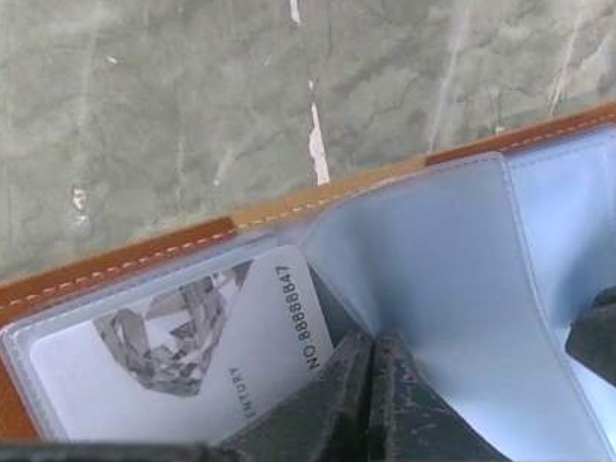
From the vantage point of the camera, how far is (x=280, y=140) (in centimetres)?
13.9

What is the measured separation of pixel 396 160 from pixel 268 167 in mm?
29

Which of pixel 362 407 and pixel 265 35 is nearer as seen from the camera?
pixel 362 407

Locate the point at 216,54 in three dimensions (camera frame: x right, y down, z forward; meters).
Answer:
(-0.017, -0.034, 0.133)

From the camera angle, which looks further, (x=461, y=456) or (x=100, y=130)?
(x=100, y=130)

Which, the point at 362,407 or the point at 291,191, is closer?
the point at 362,407

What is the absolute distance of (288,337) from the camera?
0.450 ft

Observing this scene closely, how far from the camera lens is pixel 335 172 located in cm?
14.3

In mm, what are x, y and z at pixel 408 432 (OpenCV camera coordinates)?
(13, 27, 83)

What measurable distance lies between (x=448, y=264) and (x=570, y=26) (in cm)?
6.4

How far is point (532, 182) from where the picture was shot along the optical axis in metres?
0.142

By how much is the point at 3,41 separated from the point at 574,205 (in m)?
0.120

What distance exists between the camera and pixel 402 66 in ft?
0.465

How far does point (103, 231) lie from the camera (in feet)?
0.445

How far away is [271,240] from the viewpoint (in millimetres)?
134

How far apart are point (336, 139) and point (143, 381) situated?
6.3 cm

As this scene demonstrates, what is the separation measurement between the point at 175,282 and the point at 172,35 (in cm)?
4.7

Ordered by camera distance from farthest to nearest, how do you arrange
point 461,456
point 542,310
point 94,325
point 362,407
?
point 542,310
point 94,325
point 362,407
point 461,456

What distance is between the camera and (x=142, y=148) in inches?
5.27

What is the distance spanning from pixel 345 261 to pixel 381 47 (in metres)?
0.046

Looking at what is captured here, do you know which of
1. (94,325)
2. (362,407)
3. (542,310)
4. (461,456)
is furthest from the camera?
(542,310)

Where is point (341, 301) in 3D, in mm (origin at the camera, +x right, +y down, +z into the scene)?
(7, 15, 138)

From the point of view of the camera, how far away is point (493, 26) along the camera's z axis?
0.144 meters
